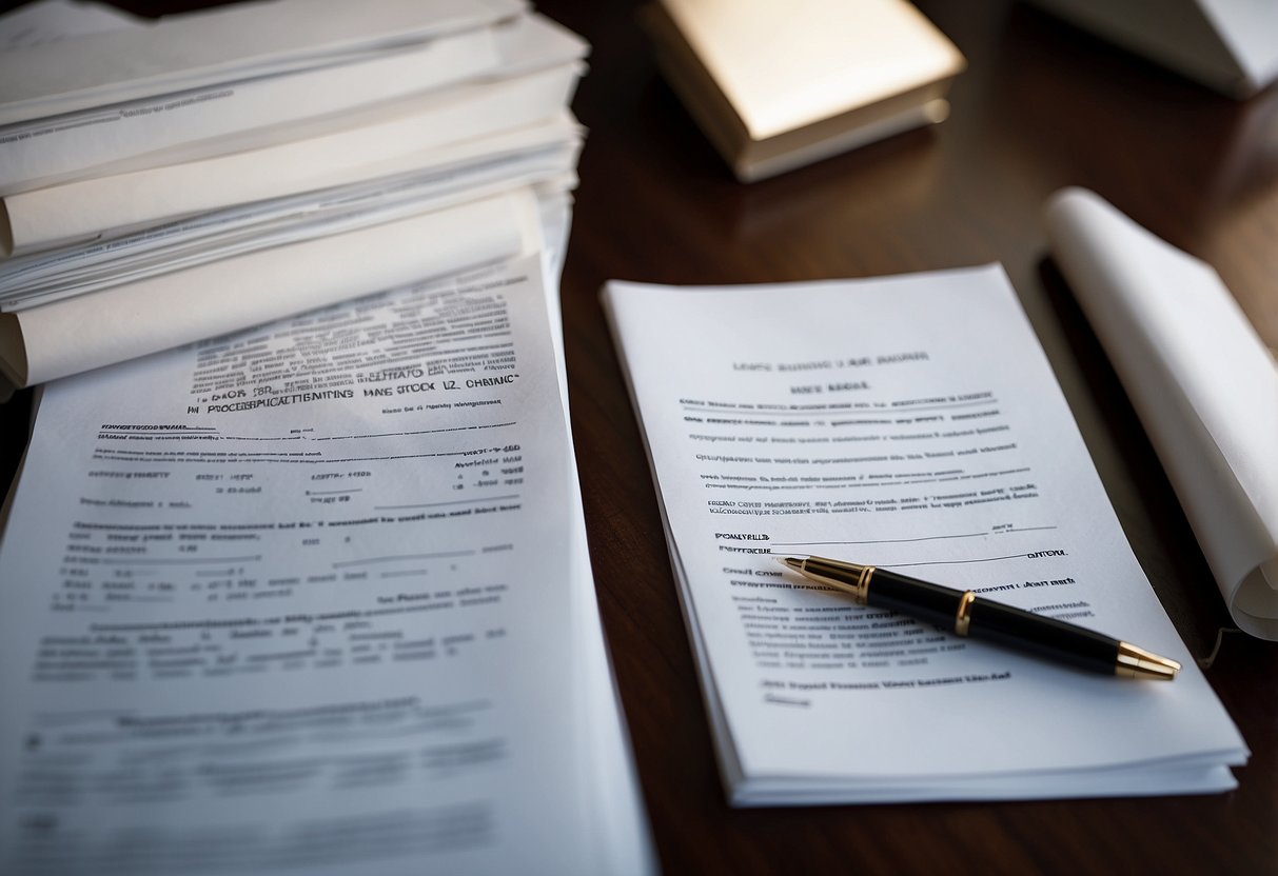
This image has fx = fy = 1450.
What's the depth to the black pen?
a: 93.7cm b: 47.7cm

b

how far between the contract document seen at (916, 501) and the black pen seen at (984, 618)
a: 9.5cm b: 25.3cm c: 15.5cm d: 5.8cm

d

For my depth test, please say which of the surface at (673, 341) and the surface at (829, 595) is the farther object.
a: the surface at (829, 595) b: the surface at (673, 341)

b

